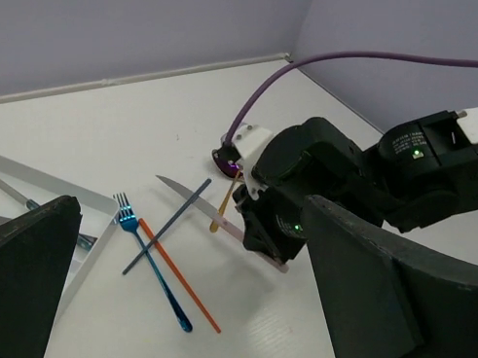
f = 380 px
The distance separating the orange stick near column 141, row 221 from the fingertips is 404 mm.
